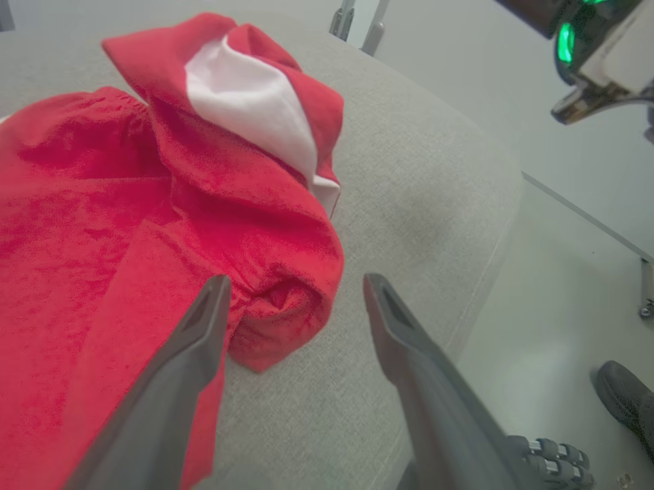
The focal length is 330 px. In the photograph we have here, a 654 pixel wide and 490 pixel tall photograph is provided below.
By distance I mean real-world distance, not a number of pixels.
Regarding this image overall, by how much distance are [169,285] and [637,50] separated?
21.4cm

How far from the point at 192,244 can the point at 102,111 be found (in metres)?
0.097

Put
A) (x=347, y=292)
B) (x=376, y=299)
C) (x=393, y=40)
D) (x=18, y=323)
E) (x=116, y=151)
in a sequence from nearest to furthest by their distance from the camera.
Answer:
1. (x=376, y=299)
2. (x=18, y=323)
3. (x=116, y=151)
4. (x=347, y=292)
5. (x=393, y=40)

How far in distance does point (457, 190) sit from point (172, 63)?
31.4 centimetres

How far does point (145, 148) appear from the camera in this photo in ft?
0.568

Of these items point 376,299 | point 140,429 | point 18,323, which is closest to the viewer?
point 140,429

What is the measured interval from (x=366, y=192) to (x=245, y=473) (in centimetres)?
23.3

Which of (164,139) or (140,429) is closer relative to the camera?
(140,429)

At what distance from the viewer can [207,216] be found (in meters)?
0.146

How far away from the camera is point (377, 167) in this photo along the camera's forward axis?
33.6cm

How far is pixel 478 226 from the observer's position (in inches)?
13.60

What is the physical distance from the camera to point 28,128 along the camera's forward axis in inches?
6.11

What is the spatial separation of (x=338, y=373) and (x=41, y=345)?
0.145 m

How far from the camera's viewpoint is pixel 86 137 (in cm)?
16.6

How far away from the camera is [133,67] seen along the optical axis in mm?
130

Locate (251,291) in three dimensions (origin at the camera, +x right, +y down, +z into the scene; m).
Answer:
(-0.030, 0.019, 0.132)

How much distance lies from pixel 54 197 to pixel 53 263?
32 millimetres

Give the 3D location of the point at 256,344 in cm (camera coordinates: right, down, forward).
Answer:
(-3.2, 4.5, 14.9)

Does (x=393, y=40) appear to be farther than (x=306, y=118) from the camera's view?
Yes

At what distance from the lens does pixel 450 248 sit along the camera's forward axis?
0.305m

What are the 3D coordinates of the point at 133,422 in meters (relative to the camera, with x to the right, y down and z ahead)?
(-0.035, 0.033, 0.057)

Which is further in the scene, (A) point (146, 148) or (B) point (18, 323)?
(A) point (146, 148)

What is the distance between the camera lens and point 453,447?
57 millimetres
